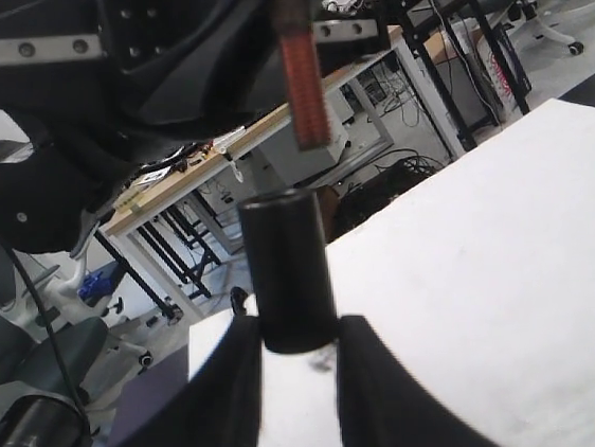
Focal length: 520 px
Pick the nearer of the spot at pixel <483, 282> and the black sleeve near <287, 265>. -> the black sleeve near <287, 265>
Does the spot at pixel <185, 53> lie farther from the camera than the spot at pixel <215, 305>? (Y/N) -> N
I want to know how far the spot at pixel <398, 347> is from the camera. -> 1.6ft
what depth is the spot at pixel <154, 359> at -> 8.0ft
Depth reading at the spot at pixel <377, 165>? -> 9.3ft
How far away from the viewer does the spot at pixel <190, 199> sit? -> 10.0ft
